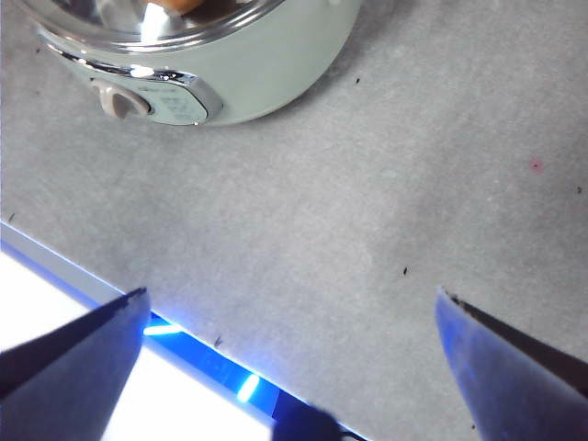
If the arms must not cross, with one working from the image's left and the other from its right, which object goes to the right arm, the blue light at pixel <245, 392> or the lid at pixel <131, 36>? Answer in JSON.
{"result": "the blue light"}

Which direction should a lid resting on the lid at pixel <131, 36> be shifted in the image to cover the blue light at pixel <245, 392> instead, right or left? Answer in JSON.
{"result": "right"}

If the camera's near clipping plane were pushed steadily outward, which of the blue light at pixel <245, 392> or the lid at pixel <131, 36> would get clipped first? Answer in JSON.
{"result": "the blue light"}

